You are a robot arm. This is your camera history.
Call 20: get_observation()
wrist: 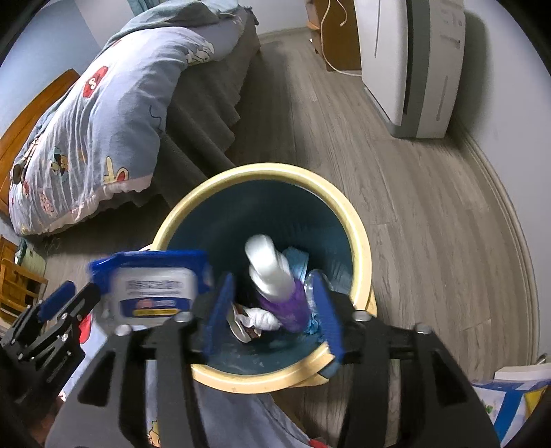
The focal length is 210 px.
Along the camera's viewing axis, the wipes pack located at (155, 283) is eighteen centimetres out.
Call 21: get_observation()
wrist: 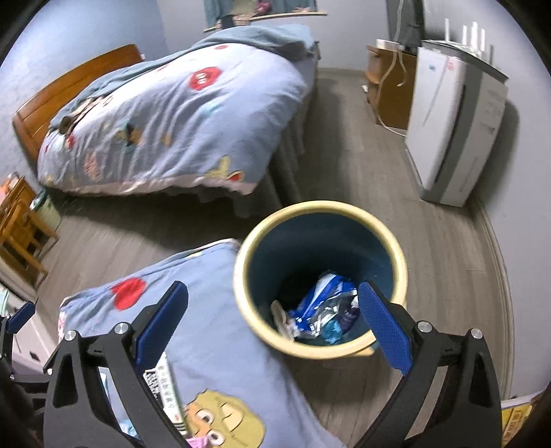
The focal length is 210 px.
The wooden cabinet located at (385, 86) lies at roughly eighty-seven centimetres from the camera.
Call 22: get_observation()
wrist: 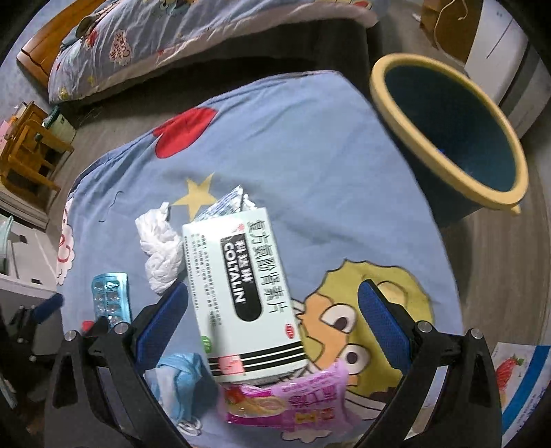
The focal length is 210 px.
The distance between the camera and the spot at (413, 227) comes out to fifteen centimetres.
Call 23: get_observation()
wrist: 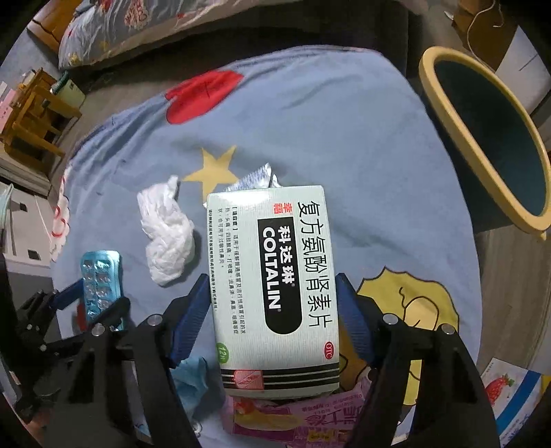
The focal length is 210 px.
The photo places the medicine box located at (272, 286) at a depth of eleven centimetres.
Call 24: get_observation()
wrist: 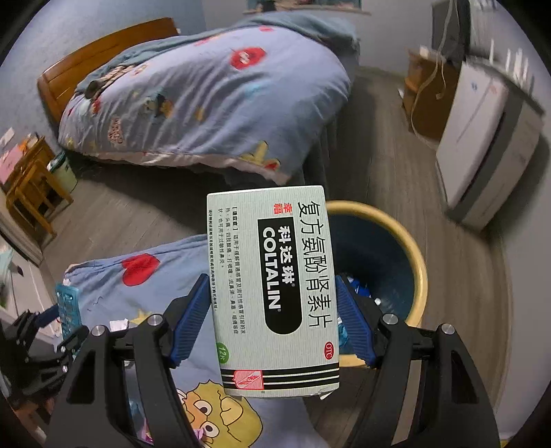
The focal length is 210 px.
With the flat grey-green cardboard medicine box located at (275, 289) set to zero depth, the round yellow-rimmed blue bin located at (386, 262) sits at twenty-five centimetres.
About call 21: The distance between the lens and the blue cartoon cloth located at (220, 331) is twenty-eight centimetres.
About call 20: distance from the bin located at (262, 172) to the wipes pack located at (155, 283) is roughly eighteen centimetres
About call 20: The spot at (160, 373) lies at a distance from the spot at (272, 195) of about twenty-six centimetres.
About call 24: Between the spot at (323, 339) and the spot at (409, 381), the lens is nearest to the spot at (323, 339).
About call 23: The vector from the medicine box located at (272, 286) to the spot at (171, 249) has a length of eight centimetres.
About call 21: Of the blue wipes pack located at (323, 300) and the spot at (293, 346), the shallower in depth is the spot at (293, 346).
